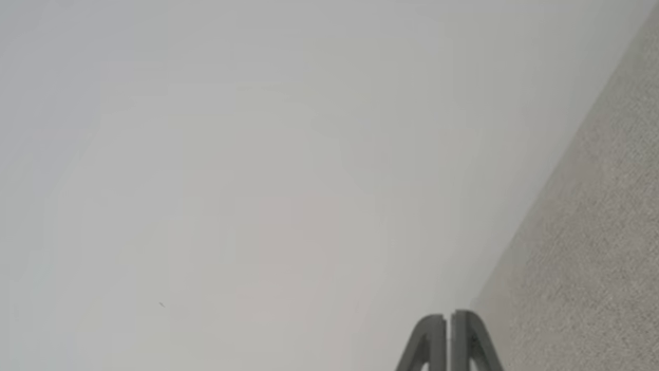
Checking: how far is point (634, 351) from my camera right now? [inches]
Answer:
8.0 in.
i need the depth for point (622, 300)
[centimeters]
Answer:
22.4 cm.
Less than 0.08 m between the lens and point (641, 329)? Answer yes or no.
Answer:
No.
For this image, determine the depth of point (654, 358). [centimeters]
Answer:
19.0 cm.
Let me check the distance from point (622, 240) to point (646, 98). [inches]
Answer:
3.6 in.
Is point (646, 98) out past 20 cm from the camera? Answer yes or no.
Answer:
Yes.
